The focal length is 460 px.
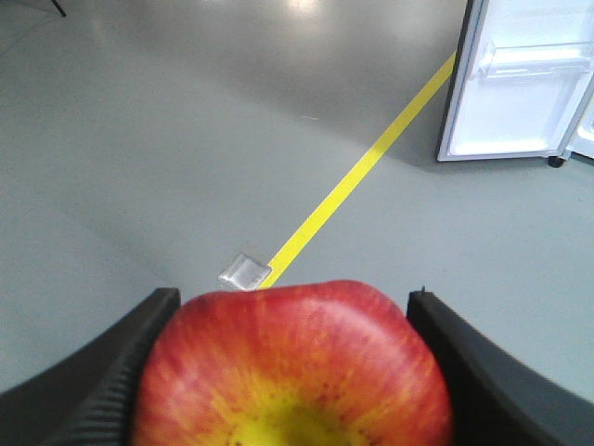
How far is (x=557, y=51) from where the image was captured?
1.178 m

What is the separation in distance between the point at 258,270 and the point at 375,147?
2.060ft

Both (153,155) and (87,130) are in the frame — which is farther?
(87,130)

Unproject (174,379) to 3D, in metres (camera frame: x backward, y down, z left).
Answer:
(-0.089, 0.033, 0.023)

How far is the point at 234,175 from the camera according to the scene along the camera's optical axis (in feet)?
5.235

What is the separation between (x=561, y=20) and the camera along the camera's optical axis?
1.120 meters

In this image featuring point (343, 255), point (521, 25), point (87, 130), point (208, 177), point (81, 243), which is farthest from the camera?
point (87, 130)

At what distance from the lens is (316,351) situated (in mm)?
91

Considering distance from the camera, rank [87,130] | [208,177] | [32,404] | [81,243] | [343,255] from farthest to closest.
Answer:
[87,130] > [208,177] > [81,243] > [343,255] > [32,404]

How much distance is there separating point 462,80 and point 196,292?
93.7cm

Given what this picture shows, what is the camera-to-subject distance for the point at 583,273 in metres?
1.240

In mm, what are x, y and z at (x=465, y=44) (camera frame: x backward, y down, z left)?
(-1170, -412, -427)

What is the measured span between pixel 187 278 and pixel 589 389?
1.046m

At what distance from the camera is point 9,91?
2.045 meters

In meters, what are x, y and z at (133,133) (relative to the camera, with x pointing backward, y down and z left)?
(-1.790, -0.286, 0.635)

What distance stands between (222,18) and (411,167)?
1371 millimetres

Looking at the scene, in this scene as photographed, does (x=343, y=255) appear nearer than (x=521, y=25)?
No

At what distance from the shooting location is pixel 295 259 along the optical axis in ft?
4.413

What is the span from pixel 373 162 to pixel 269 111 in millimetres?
489

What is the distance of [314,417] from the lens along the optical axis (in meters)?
0.091

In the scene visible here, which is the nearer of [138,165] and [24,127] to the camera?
[138,165]

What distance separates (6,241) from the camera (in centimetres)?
148.3

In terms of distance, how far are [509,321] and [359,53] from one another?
1310 mm
